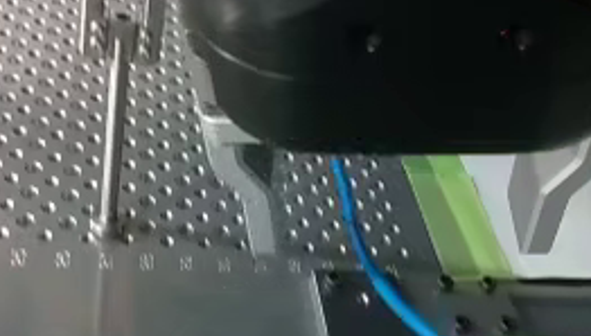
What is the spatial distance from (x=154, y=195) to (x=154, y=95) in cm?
9.5

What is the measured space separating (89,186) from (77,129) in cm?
5.1

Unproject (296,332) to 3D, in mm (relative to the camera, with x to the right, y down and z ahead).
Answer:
(0, 85, 348)

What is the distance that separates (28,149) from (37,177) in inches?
0.91

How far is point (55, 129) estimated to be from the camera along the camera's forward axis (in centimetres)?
42.1

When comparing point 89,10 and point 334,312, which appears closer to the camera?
point 89,10

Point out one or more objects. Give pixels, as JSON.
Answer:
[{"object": "cable", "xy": [391, 294]}]

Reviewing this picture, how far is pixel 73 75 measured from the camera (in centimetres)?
46.5

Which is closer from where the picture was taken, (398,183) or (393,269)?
(393,269)

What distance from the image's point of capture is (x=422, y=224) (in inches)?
17.21

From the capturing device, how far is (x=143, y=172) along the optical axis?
41.1 centimetres

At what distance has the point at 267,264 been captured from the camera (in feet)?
1.242

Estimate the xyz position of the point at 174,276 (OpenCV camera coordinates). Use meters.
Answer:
(-0.062, 0.056, 0.358)

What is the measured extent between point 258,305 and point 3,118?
0.192 metres

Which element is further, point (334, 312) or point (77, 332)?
point (334, 312)

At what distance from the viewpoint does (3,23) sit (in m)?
0.489

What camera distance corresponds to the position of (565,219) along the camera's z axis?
48.2 centimetres

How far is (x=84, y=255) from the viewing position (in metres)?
0.355
